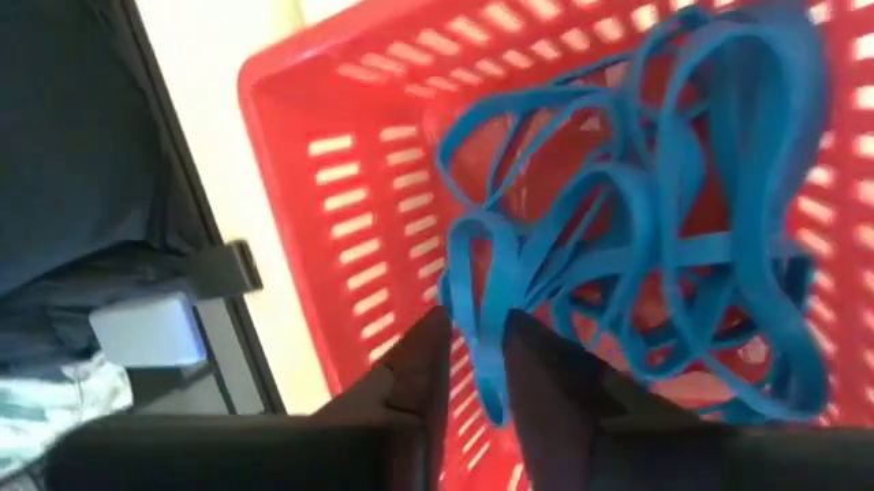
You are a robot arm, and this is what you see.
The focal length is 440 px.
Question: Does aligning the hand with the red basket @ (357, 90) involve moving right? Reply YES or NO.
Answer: NO

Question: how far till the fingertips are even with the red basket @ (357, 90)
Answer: Approximately 1.6 cm.

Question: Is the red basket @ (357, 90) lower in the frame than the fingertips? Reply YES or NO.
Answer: NO.

